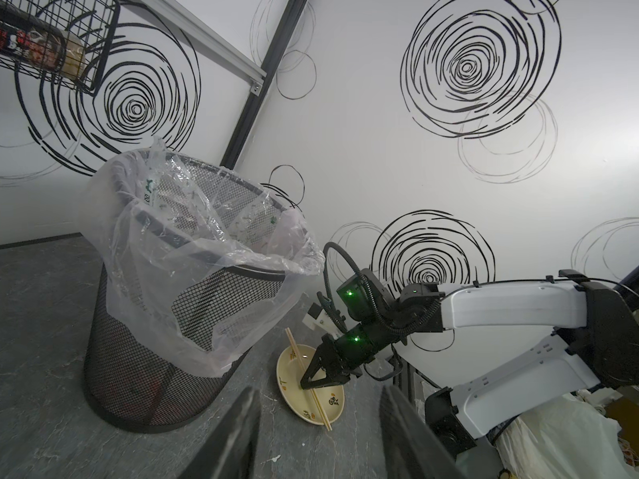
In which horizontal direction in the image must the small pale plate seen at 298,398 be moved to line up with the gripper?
Right
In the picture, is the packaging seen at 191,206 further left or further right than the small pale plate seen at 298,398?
Left
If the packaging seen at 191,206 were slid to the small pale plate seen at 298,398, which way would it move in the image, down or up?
Down
